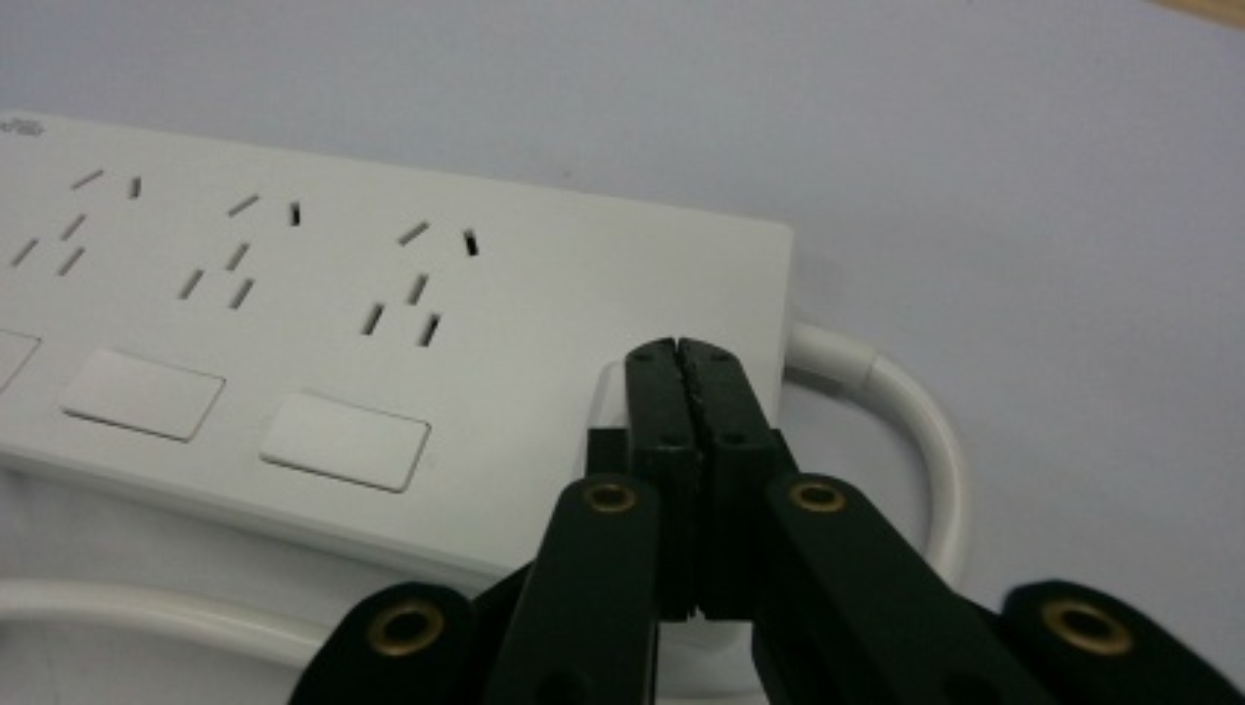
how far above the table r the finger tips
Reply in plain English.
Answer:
The fingertips are 32 mm off the table.
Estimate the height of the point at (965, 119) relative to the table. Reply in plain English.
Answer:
Measured up from the table, the point at (965, 119) is at 0 mm.
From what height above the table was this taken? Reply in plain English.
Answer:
The camera is 133 mm above the table.
